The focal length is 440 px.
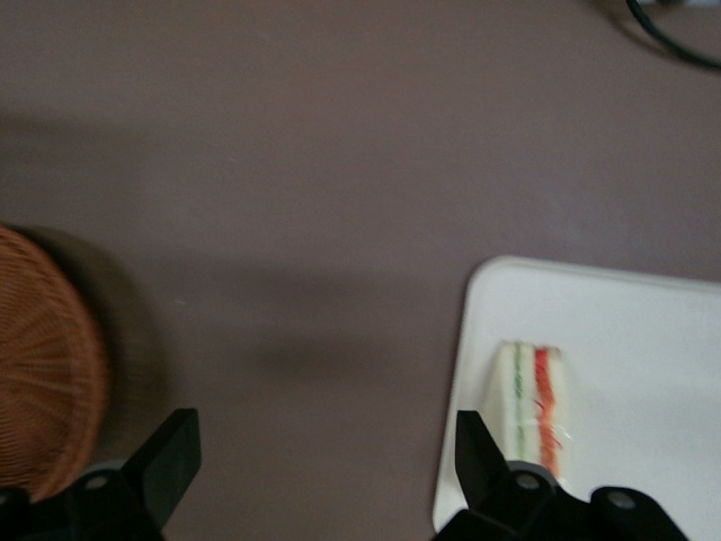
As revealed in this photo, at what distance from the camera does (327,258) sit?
0.39 m

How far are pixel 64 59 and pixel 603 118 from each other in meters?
0.48

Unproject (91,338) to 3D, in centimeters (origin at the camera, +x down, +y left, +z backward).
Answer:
(5.2, 22.8, -36.5)

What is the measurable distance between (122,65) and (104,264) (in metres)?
0.18

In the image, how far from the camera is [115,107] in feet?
1.32

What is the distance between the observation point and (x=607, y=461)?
1.214 feet

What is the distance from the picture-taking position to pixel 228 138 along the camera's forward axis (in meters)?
0.39

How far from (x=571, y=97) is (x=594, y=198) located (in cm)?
8.6

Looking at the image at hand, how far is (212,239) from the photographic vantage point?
400 millimetres

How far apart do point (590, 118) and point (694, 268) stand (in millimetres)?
149

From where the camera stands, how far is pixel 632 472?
14.50 inches

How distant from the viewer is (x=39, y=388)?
1.351ft

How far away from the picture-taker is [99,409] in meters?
0.37

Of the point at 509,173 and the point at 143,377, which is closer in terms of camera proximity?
the point at 509,173

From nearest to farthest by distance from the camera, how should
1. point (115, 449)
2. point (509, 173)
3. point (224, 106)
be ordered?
point (509, 173) < point (224, 106) < point (115, 449)

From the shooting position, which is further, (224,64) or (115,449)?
(115,449)

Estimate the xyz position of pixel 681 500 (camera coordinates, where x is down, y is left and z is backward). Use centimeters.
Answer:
(18.8, -26.6, -36.5)
